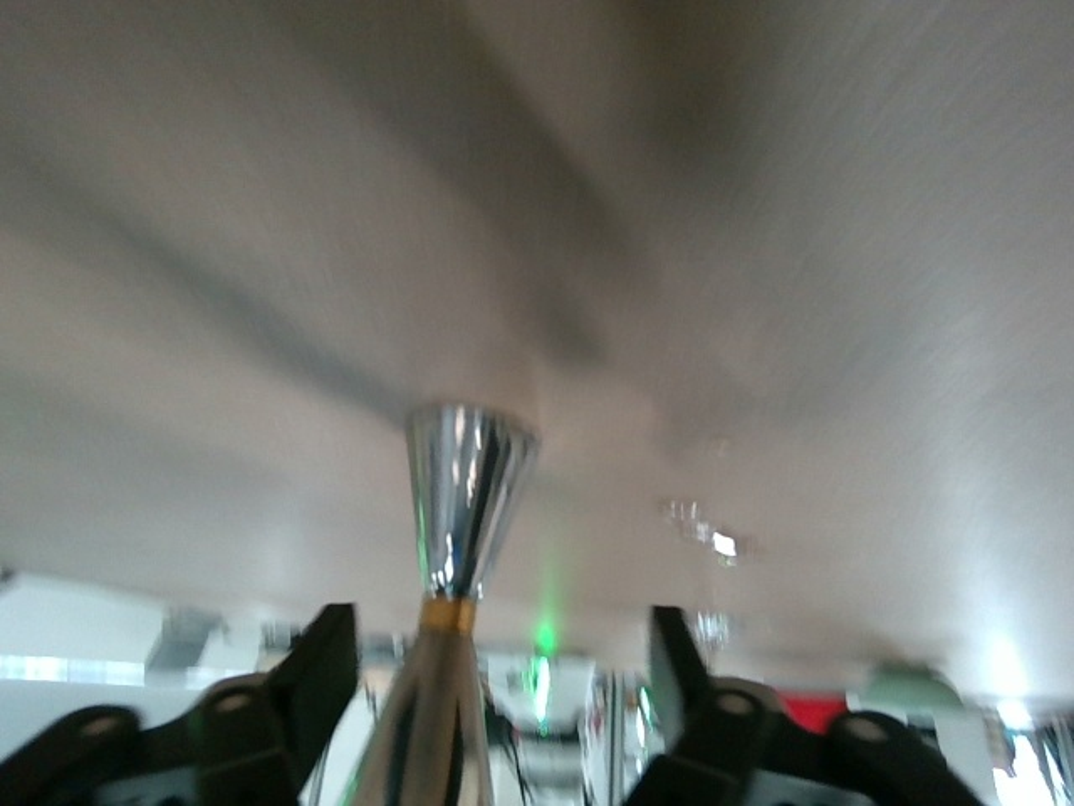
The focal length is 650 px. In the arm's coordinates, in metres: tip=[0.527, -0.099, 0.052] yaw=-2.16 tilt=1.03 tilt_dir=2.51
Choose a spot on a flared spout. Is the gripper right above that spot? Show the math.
Flared spout: pixel (462, 486)
Where the gripper would land: (501, 656)
Offset right in the picture ~ -0.014 m
Offset up in the picture ~ 0.006 m
Picture right, in the arm's axes = (cos(yaw), sin(yaw)) = (cos(-2.16), sin(-2.16)) = (-0.556, -0.831)
Picture up, in the arm's axes = (-sin(yaw), cos(yaw)) = (0.831, -0.556)
Move = offset right * picture right + offset up * picture up = -0.014 * (-0.556, -0.831) + 0.006 * (0.831, -0.556) = (0.013, 0.008) m
Target = tip + move = (0.527, -0.099) + (0.013, 0.008) = (0.540, -0.091) m
Distance to move = sqrt(0.013**2 + 0.008**2) = 0.015 m
Lined up (within 0.02 m)? 0.015 < 0.02, so yes
